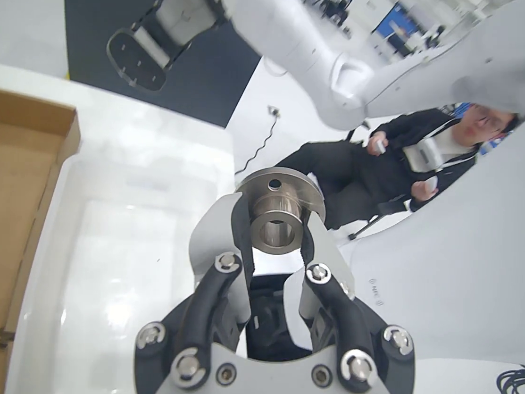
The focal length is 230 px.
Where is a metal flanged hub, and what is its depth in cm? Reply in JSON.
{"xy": [280, 194], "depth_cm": 12.2}
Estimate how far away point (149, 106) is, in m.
0.485
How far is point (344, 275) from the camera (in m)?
0.093
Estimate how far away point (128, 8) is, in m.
0.747
